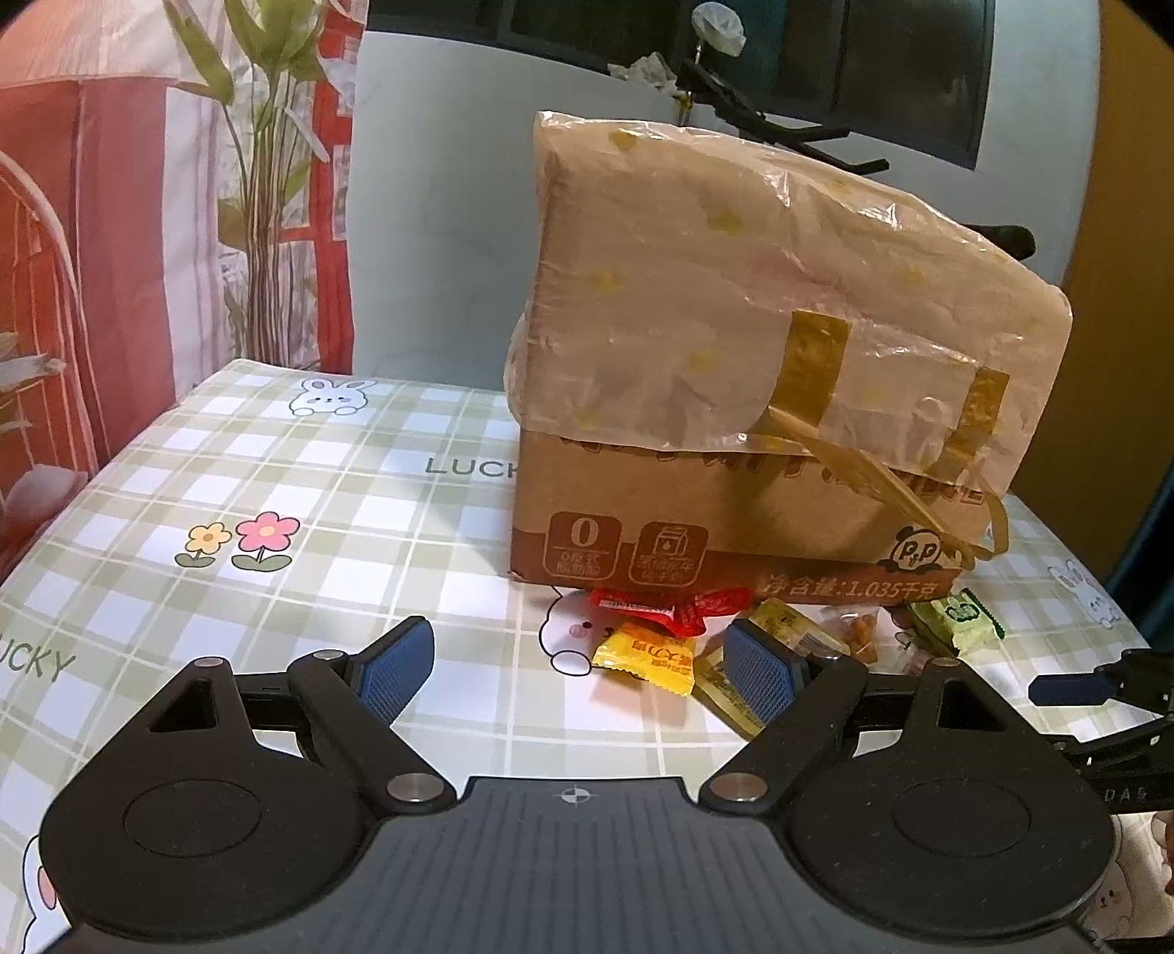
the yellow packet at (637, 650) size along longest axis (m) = 0.042
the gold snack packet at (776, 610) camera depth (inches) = 11.4
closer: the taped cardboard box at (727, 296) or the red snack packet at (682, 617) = taped cardboard box
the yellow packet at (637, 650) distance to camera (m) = 0.237
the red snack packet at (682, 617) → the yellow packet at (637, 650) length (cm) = 3.3
